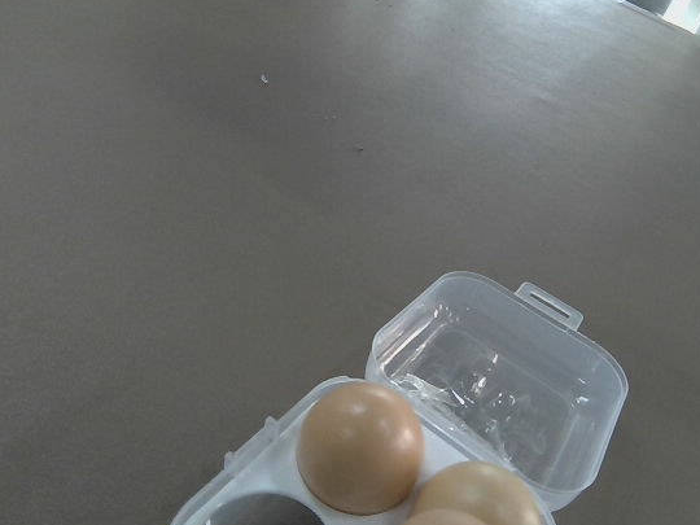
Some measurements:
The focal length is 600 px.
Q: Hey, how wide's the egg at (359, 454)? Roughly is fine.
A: My estimate is 4 cm.
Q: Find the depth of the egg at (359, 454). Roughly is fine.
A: It's 18 cm away.
